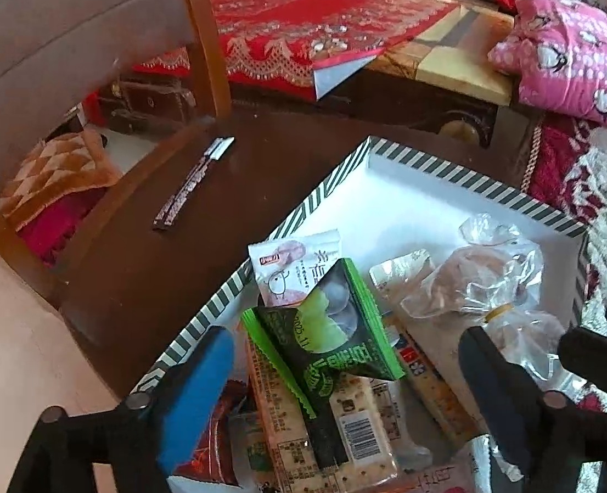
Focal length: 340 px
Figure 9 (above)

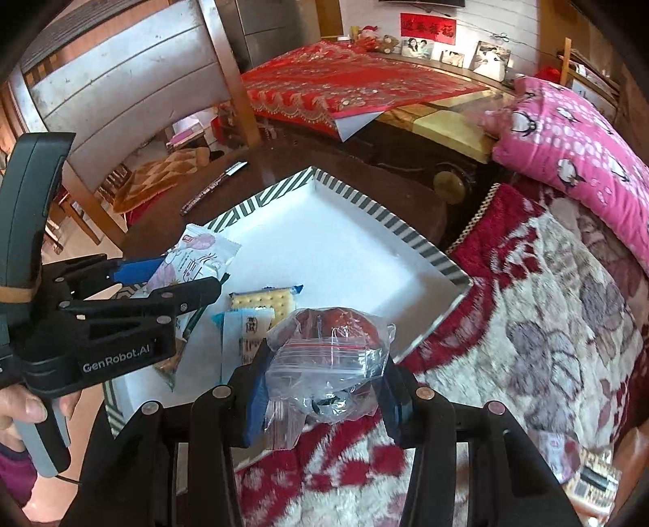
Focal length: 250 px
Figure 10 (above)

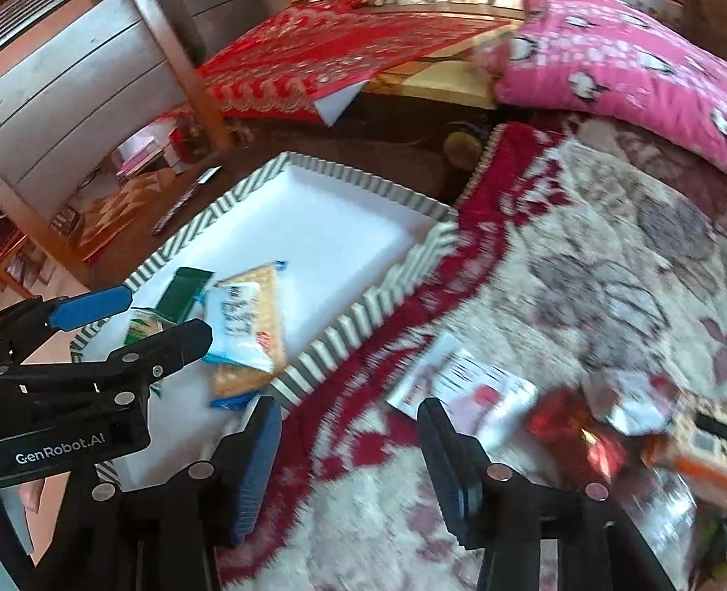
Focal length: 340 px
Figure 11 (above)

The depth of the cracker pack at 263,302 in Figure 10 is 20.4 cm.
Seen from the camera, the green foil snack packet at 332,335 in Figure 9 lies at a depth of 13.8 cm.
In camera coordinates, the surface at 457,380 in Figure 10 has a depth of 17.2 cm.
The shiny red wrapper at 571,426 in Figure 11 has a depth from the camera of 15.4 cm.
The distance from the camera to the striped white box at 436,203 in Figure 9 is 28.8 cm.
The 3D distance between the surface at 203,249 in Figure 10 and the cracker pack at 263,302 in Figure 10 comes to 6.7 cm.
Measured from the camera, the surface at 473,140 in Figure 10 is 34.3 cm away.
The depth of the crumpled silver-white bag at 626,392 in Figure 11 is 14.7 cm.
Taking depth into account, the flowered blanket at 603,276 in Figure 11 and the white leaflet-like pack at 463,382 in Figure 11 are 16.4 cm apart.
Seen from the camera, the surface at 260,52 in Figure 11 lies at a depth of 101.2 cm.
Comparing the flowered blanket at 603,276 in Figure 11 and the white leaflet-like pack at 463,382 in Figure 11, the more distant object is the flowered blanket.
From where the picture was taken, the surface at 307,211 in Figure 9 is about 26.4 cm away.
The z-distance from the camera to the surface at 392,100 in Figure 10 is 44.9 cm.
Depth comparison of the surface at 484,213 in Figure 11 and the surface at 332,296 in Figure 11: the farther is the surface at 484,213 in Figure 11.
